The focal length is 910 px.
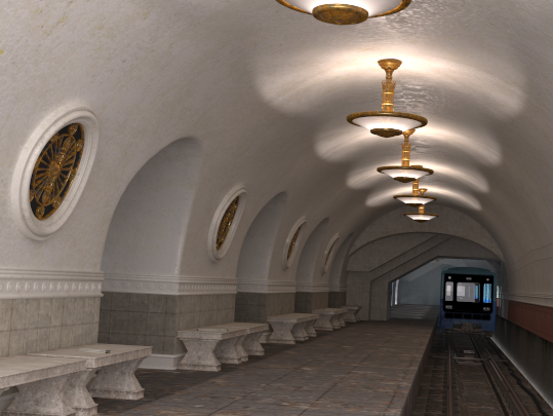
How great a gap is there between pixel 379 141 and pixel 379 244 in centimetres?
1437

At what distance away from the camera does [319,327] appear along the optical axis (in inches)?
940

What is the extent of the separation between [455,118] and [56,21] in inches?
338

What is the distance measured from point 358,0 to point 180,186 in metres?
6.13

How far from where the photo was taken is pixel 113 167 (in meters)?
9.20

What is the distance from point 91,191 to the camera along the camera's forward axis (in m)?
8.93

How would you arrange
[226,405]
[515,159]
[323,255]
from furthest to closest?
[323,255], [515,159], [226,405]

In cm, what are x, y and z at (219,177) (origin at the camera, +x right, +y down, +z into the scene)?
(-78, -42, 1259)

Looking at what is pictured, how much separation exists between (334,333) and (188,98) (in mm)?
13709

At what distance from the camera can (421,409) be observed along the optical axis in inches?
661

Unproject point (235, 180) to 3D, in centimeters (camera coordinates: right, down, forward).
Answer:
(-59, -40, 1339)

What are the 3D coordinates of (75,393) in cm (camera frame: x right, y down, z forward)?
(-170, 158, 793)

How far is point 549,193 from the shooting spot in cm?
1403

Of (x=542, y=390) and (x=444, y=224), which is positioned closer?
(x=542, y=390)

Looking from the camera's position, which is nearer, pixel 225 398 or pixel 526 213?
pixel 225 398

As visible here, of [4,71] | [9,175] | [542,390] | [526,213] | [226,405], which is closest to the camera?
[4,71]

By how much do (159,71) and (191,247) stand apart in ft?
14.1

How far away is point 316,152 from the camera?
15.9m

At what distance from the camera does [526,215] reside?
59.4 feet

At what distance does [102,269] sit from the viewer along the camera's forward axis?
40.7ft

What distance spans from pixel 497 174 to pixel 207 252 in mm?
6659

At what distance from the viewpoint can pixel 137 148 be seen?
31.3 feet

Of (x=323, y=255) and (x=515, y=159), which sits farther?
(x=323, y=255)
